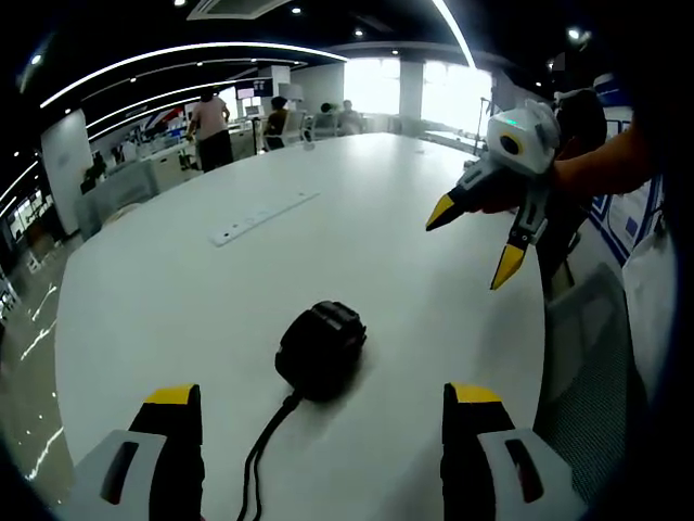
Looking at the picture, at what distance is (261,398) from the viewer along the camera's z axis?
20.6 centimetres

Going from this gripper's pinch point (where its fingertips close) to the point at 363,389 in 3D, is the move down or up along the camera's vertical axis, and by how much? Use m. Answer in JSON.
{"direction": "down", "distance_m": 0.060}

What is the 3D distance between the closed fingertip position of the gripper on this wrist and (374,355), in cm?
13.9

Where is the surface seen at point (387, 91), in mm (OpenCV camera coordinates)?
(1078, -4025, 3840)

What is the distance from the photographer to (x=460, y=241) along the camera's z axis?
412mm

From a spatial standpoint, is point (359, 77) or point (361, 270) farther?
point (359, 77)

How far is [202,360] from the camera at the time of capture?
0.231 metres

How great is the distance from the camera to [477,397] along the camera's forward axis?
7.9 cm

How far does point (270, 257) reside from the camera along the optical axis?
1.209 feet

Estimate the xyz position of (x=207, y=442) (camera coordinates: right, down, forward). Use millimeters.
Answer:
(-135, 172, 161)

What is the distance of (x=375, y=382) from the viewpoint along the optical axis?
0.222 metres

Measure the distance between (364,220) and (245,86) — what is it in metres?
5.822

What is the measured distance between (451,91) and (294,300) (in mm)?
5239

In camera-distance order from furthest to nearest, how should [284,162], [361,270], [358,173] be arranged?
[284,162], [358,173], [361,270]

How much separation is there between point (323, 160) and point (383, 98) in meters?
4.832

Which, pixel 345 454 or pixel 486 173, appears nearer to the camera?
pixel 345 454

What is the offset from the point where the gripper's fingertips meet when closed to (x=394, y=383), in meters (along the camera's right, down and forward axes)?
(0.055, 0.057, 0.104)

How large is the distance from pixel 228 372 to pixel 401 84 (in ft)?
18.140

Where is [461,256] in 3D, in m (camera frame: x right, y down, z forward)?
(0.221, -0.032, 0.374)

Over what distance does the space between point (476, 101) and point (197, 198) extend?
5033 millimetres

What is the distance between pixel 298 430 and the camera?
184mm

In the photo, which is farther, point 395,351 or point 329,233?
point 329,233

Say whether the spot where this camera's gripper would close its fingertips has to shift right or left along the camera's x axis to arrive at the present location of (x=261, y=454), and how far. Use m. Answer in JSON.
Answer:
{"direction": "left", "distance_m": 0.077}

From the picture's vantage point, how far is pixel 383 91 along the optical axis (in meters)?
3.887

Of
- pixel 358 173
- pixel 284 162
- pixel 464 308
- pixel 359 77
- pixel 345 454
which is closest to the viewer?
pixel 345 454

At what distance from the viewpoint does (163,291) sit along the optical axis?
0.309 m

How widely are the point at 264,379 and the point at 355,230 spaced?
30.2 centimetres
